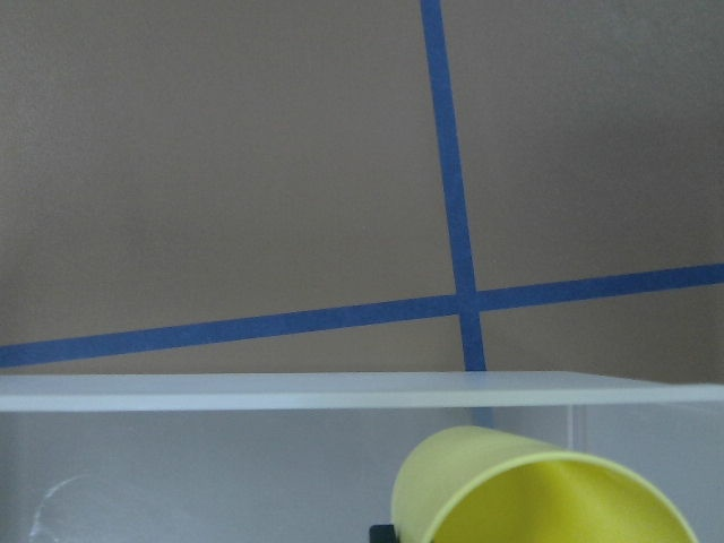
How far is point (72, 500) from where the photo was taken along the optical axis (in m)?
0.23

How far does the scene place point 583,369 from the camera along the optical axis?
25.6 cm

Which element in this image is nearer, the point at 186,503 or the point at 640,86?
the point at 186,503

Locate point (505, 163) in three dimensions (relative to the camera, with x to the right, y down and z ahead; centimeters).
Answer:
(7.0, -5.5, 25.9)

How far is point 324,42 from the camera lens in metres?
0.26

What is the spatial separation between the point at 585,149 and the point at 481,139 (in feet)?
0.17

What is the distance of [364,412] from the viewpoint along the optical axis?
24.6 centimetres

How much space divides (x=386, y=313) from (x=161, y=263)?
0.11 metres

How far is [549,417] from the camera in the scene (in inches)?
9.92

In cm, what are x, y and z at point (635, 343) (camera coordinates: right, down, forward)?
(13.4, 3.4, 25.8)

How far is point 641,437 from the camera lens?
255 millimetres

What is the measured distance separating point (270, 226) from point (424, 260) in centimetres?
7.5

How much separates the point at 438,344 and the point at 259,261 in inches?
3.69

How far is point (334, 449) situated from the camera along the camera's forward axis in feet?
0.80

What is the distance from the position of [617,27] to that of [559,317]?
0.494 ft

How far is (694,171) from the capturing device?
0.870ft

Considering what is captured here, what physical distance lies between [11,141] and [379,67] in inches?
6.93

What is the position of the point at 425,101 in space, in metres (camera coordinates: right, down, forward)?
(0.031, -0.085, 0.258)

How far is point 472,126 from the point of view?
0.848 feet

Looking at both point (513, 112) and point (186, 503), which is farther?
point (513, 112)

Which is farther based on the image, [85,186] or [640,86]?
[640,86]
